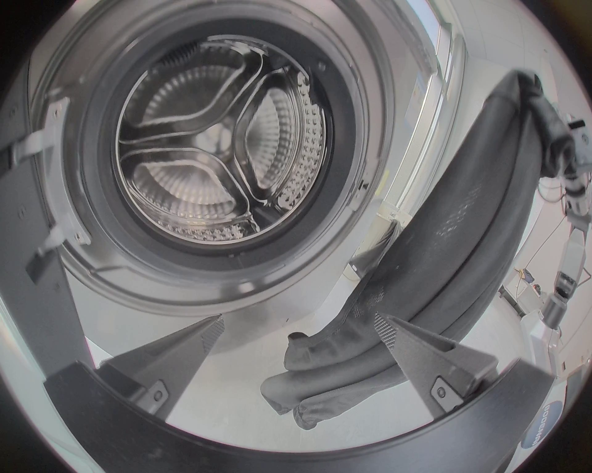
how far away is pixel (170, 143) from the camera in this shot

27.2cm

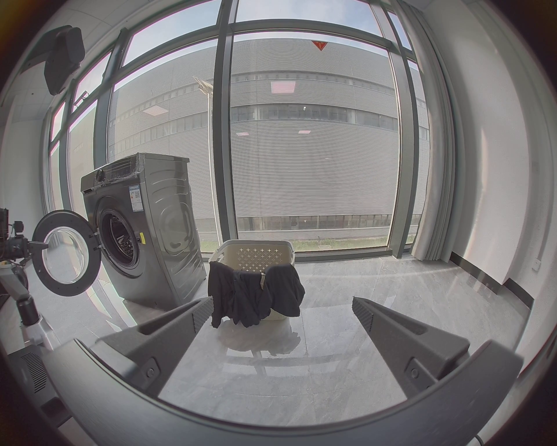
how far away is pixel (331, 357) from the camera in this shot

49.0cm

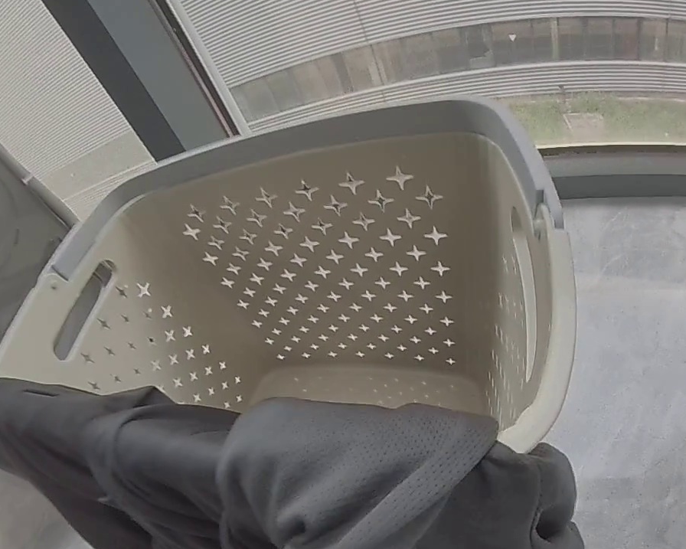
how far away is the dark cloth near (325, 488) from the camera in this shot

10.2cm

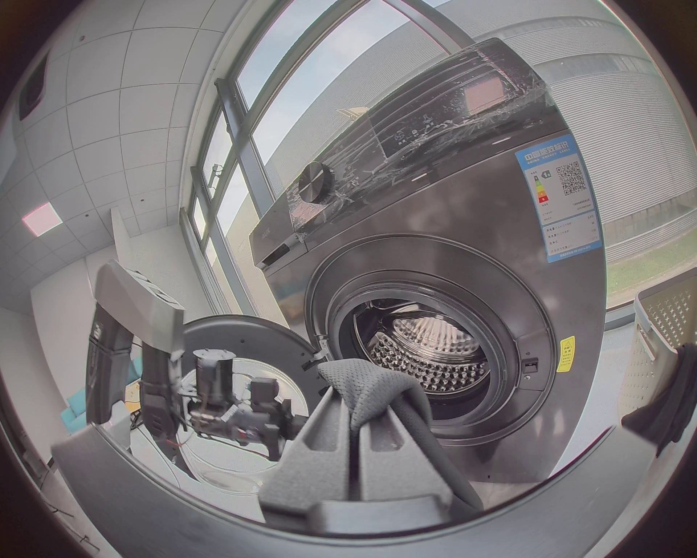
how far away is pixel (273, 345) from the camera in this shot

36.3cm

